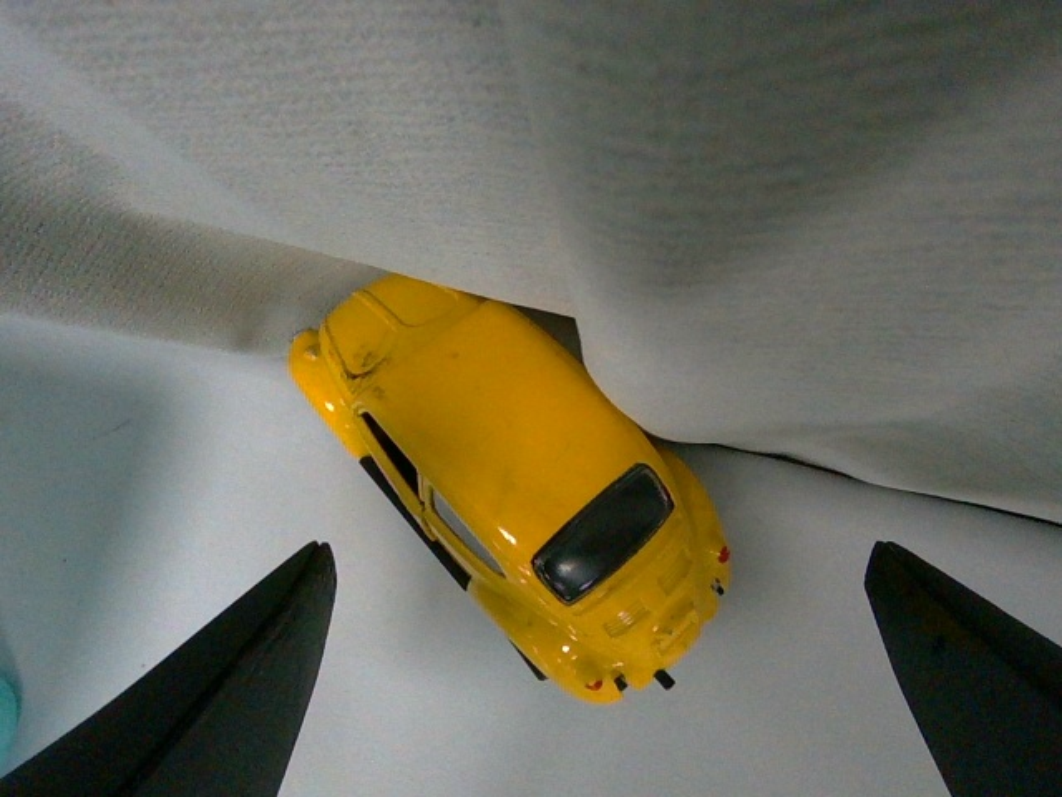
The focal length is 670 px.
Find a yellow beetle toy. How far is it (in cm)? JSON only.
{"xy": [505, 498], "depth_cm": 10.4}
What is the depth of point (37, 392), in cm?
16.5
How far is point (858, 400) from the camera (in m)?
0.083
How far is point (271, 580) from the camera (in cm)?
8.7
